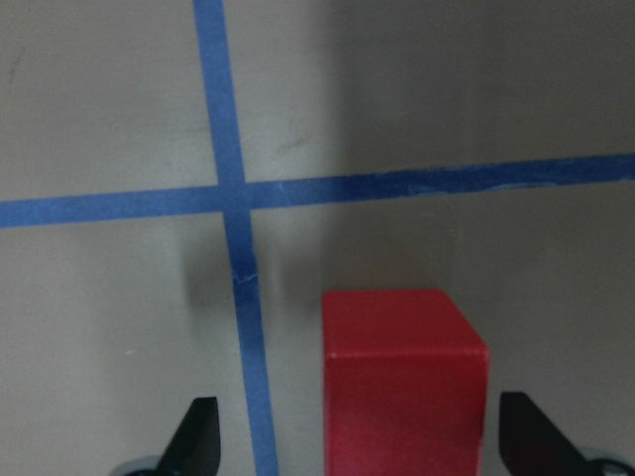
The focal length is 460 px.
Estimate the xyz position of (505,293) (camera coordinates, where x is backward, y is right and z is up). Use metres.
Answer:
(-0.182, 0.073, -0.022)

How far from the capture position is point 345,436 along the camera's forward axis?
0.452 feet

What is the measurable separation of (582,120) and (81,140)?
18.0 centimetres

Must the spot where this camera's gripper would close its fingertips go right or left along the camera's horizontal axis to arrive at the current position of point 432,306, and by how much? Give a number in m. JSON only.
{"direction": "right", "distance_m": 0.027}

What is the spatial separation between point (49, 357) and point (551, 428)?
0.183 meters

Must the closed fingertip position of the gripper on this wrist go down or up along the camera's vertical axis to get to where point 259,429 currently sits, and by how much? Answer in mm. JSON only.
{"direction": "down", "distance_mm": 25}

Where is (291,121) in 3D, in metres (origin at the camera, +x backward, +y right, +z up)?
(-0.164, -0.011, 0.041)

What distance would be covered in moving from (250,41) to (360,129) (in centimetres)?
4.8

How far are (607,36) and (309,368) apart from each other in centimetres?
16.5

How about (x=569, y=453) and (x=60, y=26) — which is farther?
(x=60, y=26)

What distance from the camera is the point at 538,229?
176 millimetres

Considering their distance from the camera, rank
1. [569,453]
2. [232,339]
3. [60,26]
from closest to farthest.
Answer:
[569,453], [60,26], [232,339]

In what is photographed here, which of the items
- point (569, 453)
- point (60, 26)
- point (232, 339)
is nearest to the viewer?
point (569, 453)

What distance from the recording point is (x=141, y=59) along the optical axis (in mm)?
157

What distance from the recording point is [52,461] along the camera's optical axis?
200mm

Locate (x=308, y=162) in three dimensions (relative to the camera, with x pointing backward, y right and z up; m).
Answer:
(-0.168, -0.005, 0.027)

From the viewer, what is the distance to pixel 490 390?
19.5cm

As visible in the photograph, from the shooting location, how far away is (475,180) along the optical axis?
17.0 centimetres

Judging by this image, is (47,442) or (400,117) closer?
(400,117)

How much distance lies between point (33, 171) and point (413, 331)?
0.146 meters

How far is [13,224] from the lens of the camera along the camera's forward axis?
171mm

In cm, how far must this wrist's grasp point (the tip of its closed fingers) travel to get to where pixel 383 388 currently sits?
3.0

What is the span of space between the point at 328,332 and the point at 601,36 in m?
0.138

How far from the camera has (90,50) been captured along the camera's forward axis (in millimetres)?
156

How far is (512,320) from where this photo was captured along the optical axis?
0.186 meters

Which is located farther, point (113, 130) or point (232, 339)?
point (232, 339)

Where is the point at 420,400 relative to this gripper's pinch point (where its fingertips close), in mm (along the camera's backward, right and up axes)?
(25, 17, 10)
